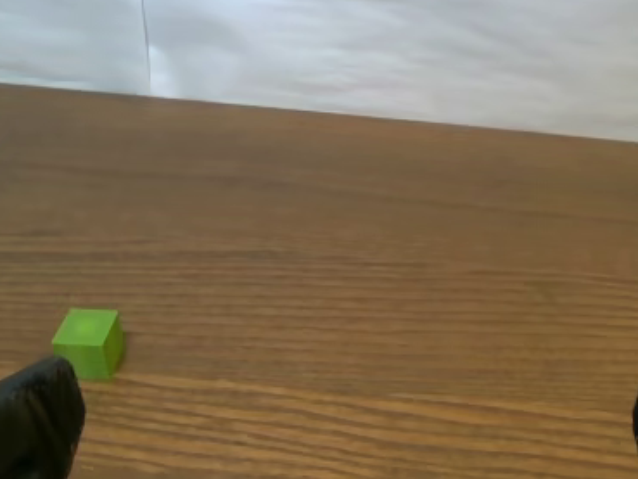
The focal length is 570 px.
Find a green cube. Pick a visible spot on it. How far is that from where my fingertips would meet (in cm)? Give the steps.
Where the fingertips would meet: pixel (357, 392), depth ≈ 9.9 cm
Green cube: pixel (87, 343), depth ≈ 29.6 cm
Ahead = object depth - fingertip depth = 29.6 - 9.9 = 19.7 cm
Right of the fingertips ≈ -14.1 cm
Down from the fingertips ≈ 3.5 cm
Total distance = √(ahead² + right² + down²) = √(19.7² + (-14.1)² + 3.5²) = 24.5 cm
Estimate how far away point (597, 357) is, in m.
0.353
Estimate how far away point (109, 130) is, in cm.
55.5
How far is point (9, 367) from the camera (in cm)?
30.8
